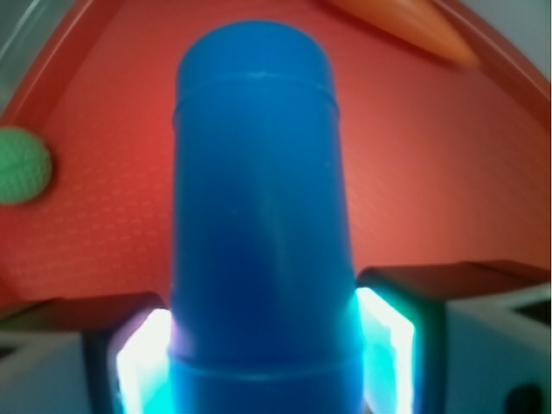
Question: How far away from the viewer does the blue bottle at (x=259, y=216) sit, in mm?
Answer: Approximately 67 millimetres.

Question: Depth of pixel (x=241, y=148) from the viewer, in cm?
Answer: Approximately 7.0 centimetres.

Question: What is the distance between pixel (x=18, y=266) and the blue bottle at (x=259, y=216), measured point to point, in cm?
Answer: Approximately 17.7 centimetres.

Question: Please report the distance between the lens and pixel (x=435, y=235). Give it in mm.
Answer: Approximately 145 millimetres.

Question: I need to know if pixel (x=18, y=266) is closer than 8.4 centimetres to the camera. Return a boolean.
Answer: False

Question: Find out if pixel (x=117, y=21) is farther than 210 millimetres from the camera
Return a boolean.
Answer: False

